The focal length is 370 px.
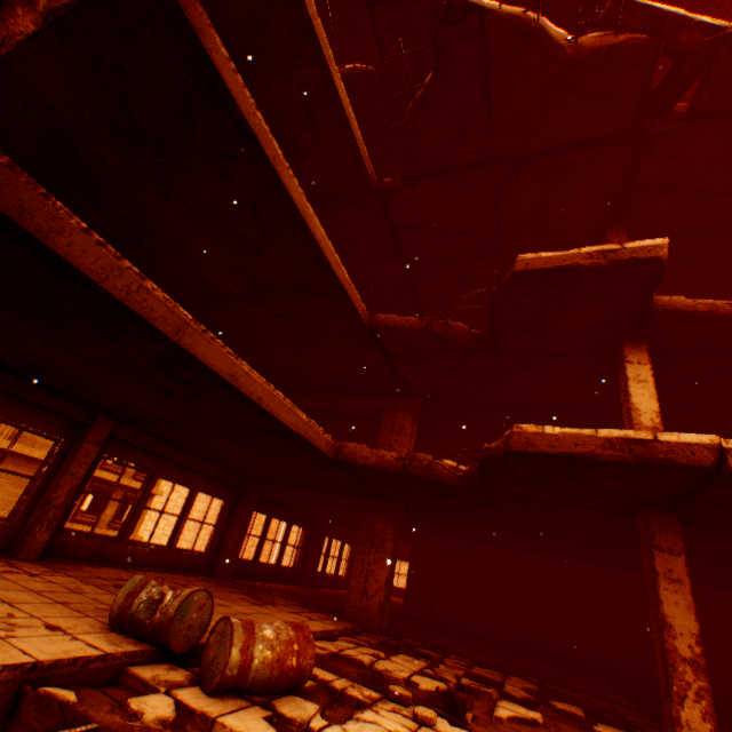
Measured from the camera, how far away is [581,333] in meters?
6.91

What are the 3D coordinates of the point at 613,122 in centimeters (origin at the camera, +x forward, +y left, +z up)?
(644, -436, 427)

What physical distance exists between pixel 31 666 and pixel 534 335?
795 centimetres

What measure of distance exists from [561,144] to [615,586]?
472 inches

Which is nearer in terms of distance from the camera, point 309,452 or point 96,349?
point 96,349

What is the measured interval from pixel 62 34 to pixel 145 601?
21.0 feet

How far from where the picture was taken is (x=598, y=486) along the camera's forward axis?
16.7ft

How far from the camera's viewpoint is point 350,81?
9.12 metres

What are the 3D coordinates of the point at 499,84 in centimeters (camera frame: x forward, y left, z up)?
(634, -231, 488)

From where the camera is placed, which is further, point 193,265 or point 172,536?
point 172,536

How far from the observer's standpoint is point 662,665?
4559mm

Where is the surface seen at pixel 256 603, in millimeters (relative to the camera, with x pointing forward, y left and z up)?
(7418, 2214, -4810)

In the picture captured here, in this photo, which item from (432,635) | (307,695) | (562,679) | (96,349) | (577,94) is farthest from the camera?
(432,635)

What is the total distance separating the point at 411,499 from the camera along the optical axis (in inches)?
332

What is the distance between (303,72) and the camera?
6746 mm

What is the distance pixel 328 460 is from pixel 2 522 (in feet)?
18.3

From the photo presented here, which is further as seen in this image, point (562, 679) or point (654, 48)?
point (562, 679)

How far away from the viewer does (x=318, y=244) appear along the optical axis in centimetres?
627

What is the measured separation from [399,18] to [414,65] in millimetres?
956

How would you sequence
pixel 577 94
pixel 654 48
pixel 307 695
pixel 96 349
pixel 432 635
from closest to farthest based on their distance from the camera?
pixel 307 695 → pixel 96 349 → pixel 654 48 → pixel 577 94 → pixel 432 635

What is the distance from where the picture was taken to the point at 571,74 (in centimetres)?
599

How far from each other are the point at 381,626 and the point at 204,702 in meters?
6.27

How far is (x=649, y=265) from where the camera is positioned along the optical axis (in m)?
5.33
